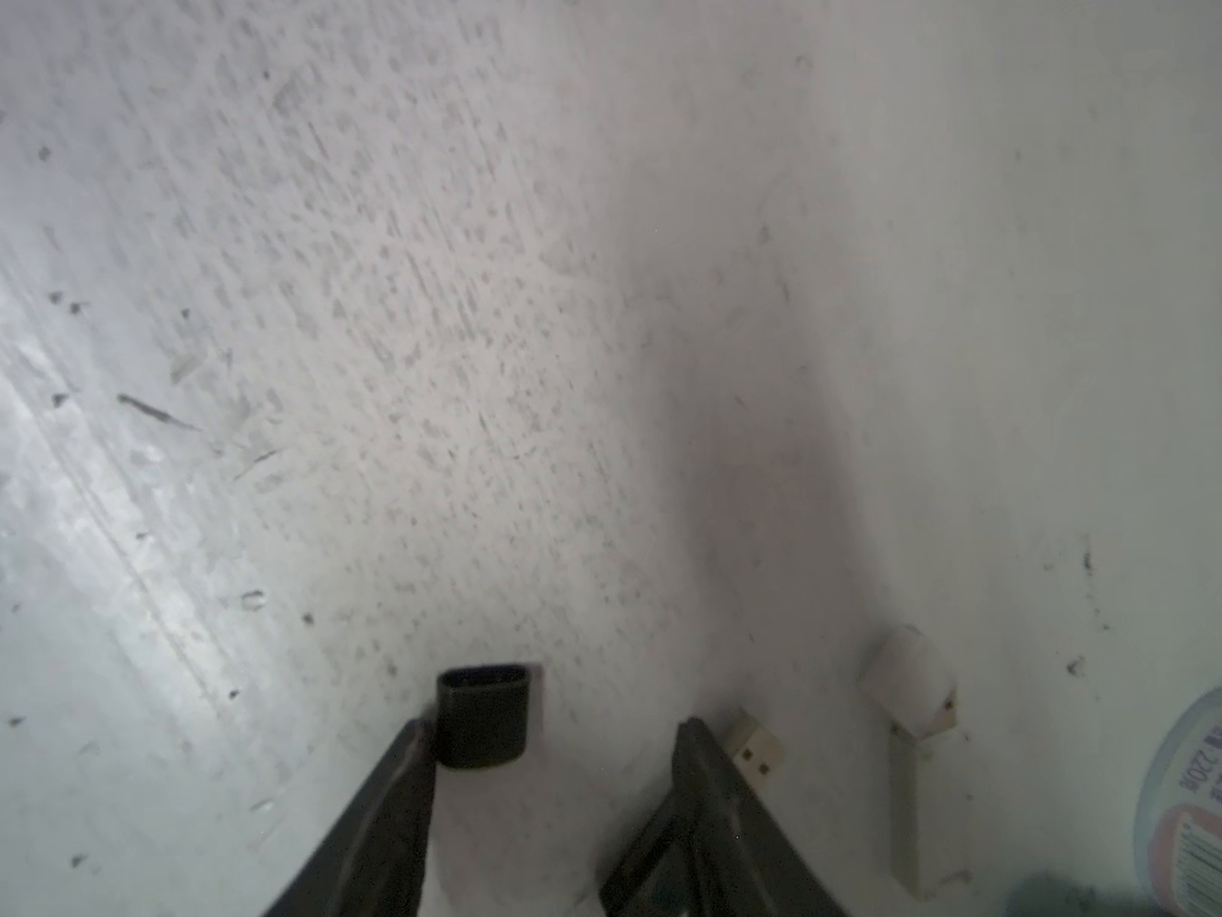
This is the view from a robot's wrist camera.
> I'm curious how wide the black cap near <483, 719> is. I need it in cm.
1.7 centimeters
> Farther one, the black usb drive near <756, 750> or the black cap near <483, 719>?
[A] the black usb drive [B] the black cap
A
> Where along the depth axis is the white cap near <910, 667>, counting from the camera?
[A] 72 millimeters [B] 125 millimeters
B
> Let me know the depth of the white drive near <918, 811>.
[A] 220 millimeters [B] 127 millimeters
B
